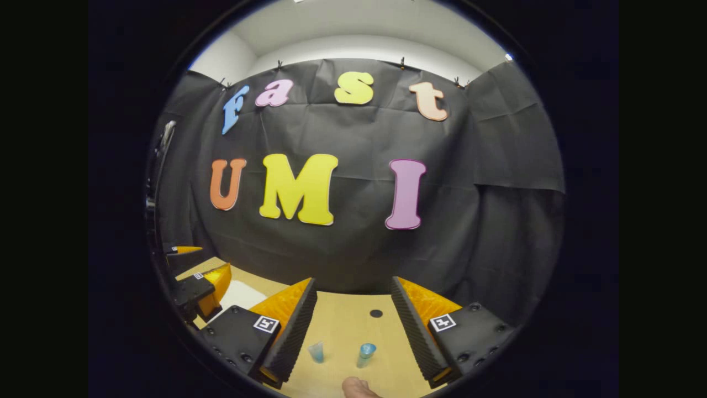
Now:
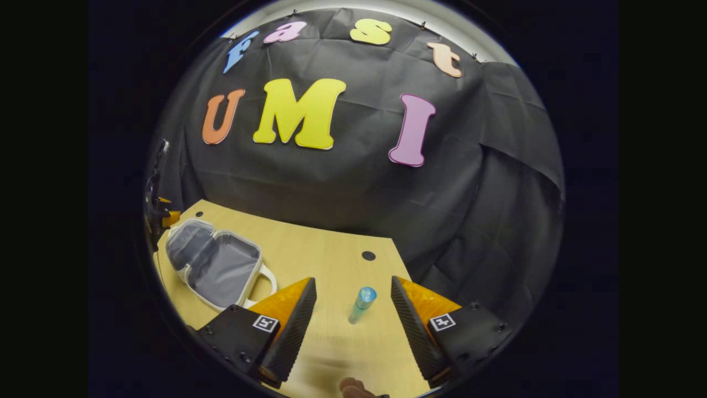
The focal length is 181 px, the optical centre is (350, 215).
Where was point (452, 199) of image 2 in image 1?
[455, 250]
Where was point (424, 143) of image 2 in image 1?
[419, 204]
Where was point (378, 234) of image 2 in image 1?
[385, 292]
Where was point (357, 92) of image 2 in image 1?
[349, 165]
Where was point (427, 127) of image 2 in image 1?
[419, 188]
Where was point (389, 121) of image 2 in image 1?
[382, 191]
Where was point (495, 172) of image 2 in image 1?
[494, 207]
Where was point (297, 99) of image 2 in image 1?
[295, 177]
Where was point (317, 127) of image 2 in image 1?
[316, 205]
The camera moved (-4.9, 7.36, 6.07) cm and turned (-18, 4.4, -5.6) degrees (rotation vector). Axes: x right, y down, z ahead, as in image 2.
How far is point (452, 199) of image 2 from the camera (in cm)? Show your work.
In image 1: (455, 250)
Lens distortion: too large to triangulate
Estimated depth ≈ 80.4 cm
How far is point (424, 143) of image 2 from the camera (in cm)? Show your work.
In image 1: (419, 204)
Lens distortion: too large to triangulate
Estimated depth ≈ 66.6 cm
